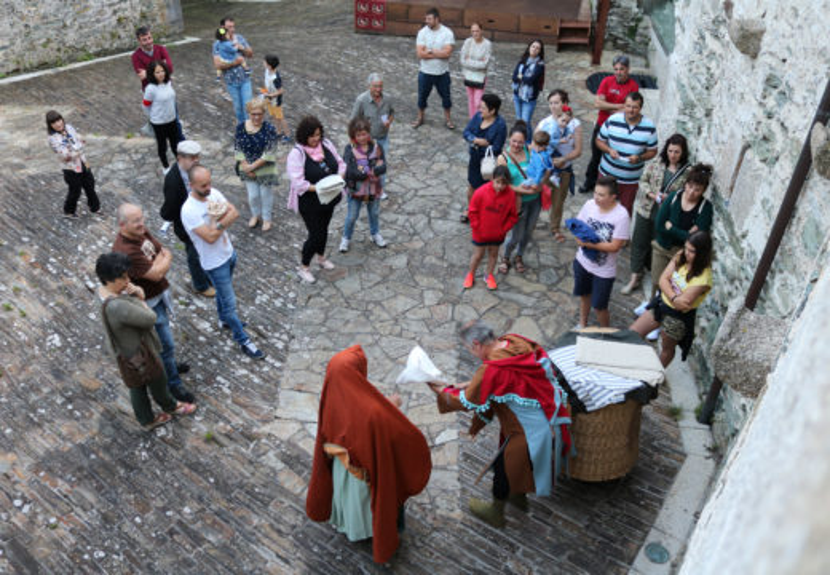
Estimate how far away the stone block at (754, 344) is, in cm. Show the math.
Endpoints: (773, 315), (738, 393)
Actual size: about 33.2 cm
Size in the image = sqrt((773 - 738)^2 + (393 - 315)^2) = 85 px
Focal length: about 720 px
Depth = focal length * actual size / size in the image = 720 * 33.2 / 85 = 281.2 cm
